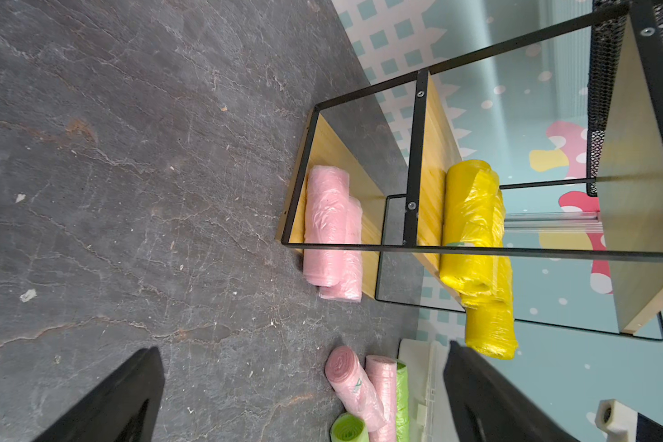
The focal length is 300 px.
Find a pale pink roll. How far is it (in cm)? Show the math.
Pixel: (345, 373)
Edge pixels: (333, 350), (375, 430)
Apparent size = √((375 − 333)² + (430 − 350)²) = 90 px
Actual size ≈ 13.8 cm
Distance = focal length × actual size / apparent size = 300 × 13.8 / 90 = 46.0 cm
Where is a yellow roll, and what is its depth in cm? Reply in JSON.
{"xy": [472, 178], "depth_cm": 33.5}
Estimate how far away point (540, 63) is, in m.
0.542
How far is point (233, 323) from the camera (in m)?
0.323
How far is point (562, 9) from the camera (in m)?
0.473
